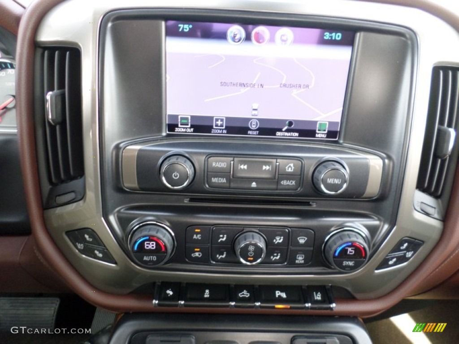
Relative to the camera, the air vent at (63, 113) sits at a depth of 51.7 cm.
The radio control panel at (251, 169) and the navigation touchscreen at (255, 79) are 8.4 cm apart.
The scene depth at the radio control panel at (251, 169) is 51.7 cm.
The z-distance from the camera to the navigation touchscreen at (255, 79) is 50.9 cm.
Seen from the camera, the surface at (132, 191) lies at a depth of 53.0 cm.
The camera's distance to the row of lower buttons at (243, 295) comes out to 56.6 cm.
The scene depth at the surface at (395, 153) is 52.5 cm.
